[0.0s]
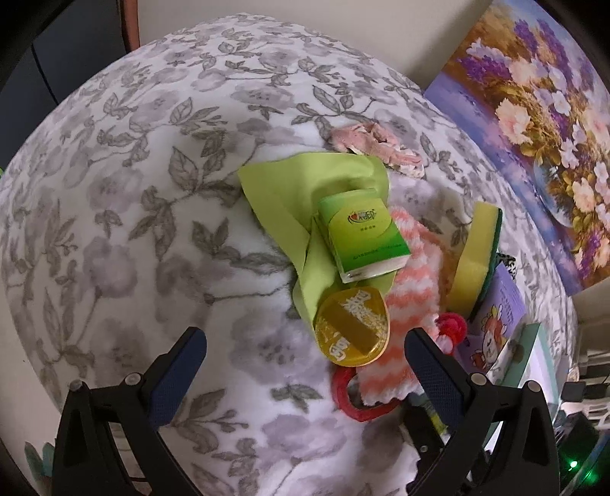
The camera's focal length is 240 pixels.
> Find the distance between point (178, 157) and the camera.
around 17.8 centimeters
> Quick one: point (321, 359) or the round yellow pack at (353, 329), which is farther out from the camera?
point (321, 359)
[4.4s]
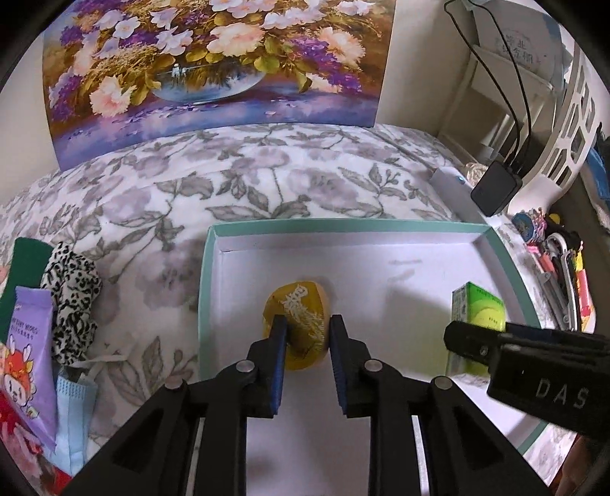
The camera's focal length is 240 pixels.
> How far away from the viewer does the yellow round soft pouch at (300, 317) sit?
around 11.8 centimeters
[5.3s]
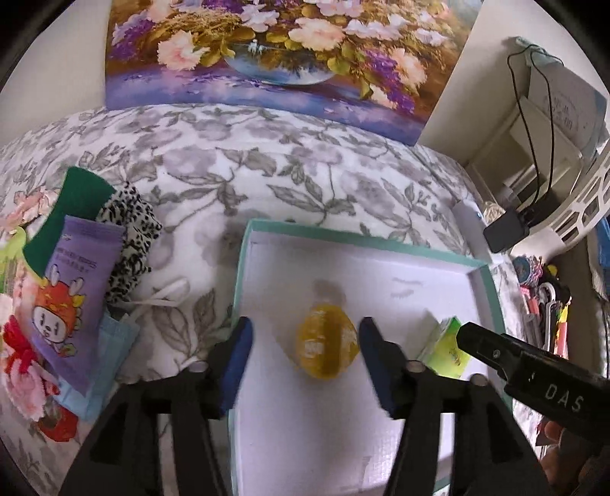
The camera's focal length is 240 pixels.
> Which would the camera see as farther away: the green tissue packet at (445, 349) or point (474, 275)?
point (474, 275)
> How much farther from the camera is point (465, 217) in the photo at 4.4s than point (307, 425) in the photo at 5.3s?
11.1 centimeters
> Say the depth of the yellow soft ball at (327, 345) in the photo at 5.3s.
around 14.7 centimeters
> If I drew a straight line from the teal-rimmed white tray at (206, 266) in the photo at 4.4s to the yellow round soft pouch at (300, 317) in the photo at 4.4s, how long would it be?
around 7.4 centimeters
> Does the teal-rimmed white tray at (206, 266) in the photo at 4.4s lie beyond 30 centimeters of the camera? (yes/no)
no
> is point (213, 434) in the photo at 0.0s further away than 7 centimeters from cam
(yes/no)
yes
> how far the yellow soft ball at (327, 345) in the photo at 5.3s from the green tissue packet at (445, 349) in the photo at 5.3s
around 11.1 centimeters
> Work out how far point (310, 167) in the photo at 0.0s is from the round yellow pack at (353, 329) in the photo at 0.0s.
around 13.2 centimeters
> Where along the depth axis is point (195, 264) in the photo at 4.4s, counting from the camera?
around 16.8 centimeters
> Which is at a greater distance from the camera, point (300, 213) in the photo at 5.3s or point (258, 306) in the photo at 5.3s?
point (300, 213) in the photo at 5.3s
